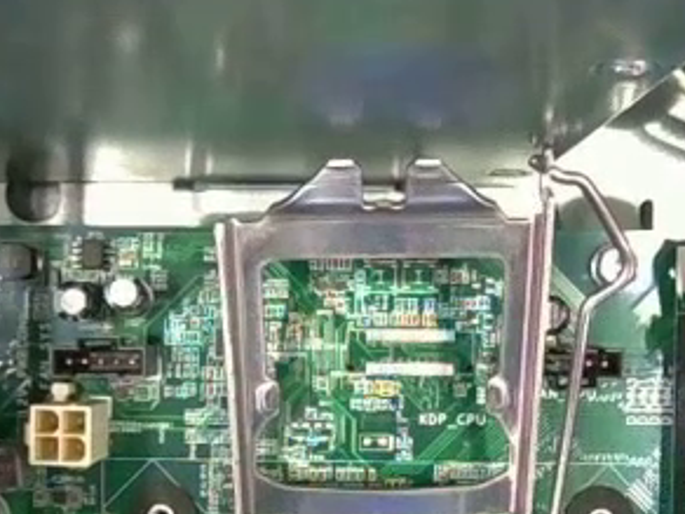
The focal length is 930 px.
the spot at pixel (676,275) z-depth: 16 cm
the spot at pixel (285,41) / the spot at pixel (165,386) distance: 9 cm
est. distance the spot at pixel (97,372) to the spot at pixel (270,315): 3 cm
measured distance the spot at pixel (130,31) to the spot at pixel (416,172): 6 cm
